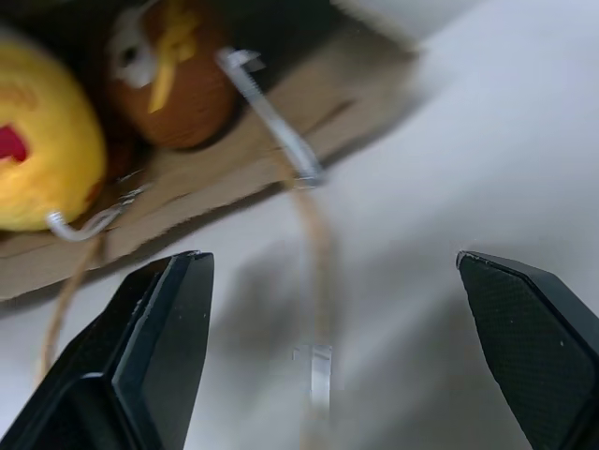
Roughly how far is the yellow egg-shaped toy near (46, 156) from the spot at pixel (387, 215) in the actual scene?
4.5 inches
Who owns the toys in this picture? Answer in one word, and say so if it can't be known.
Unknown
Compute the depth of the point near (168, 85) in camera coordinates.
5.2 inches
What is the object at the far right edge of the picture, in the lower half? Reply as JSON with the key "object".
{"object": "black gripper finger"}
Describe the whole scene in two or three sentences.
Two rounded toys, one yellow and one brown, sit on brown cardboard in the upper left, next to a plain whitish surface. Tan cords and pale strips or loops run near the toys and down across the surface. Dark gripper fingers show at the lower left and right, and parts of the picture are blurry.
